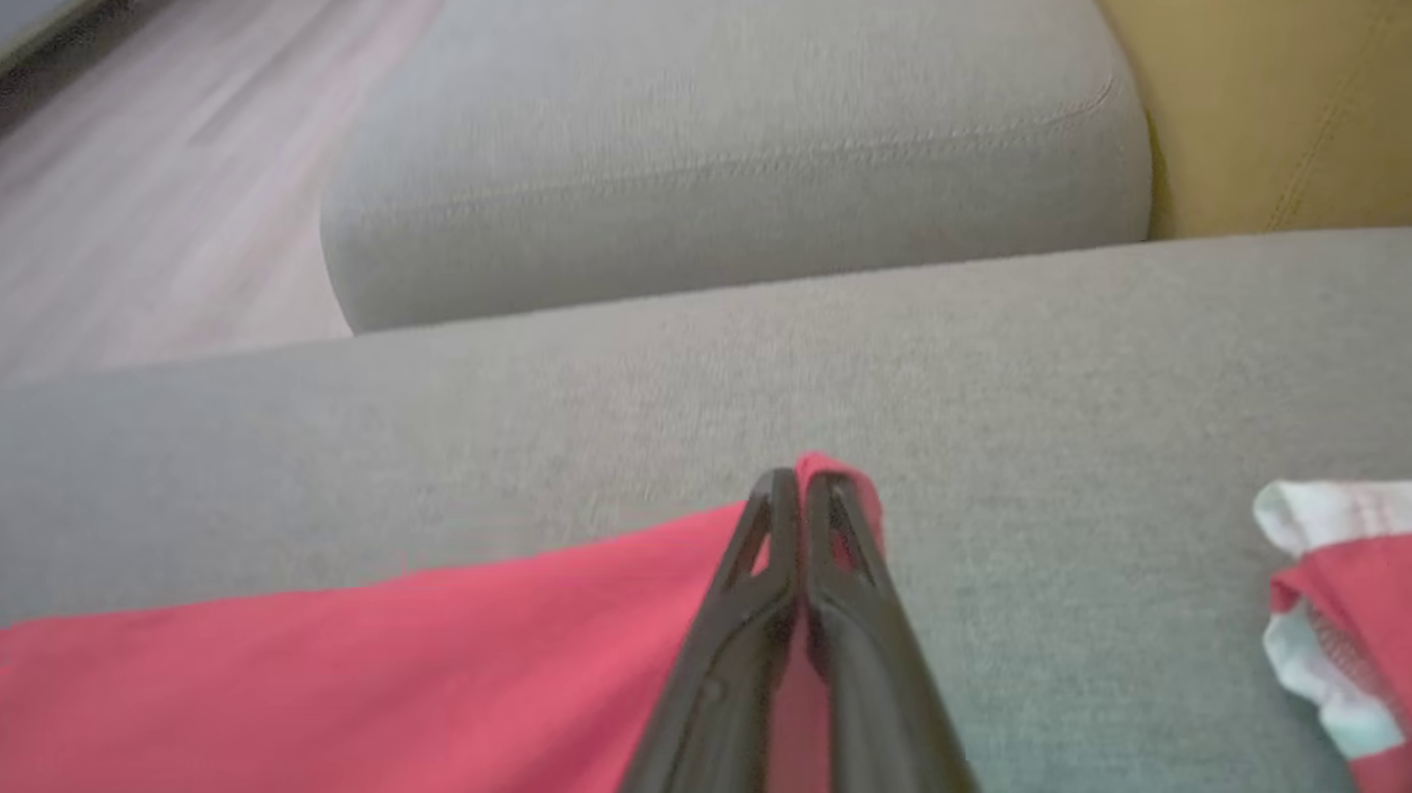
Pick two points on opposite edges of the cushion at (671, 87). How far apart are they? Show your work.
Real size ≈ 50.2 cm
Edge pixels: (357, 124), (1110, 36)
Size in the image = √((1110 - 357)² + (124 - 36)²) = 758 px
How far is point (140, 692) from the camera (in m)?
0.172
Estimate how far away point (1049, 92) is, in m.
0.378
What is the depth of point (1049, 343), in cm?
22.1
